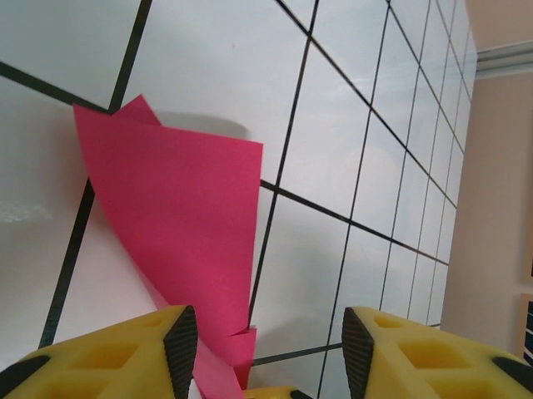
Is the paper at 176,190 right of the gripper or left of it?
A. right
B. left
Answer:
B
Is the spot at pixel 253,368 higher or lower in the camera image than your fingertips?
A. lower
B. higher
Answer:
A
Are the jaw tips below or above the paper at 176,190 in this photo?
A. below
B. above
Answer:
A
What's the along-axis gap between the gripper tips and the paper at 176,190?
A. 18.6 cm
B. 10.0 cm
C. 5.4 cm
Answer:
C
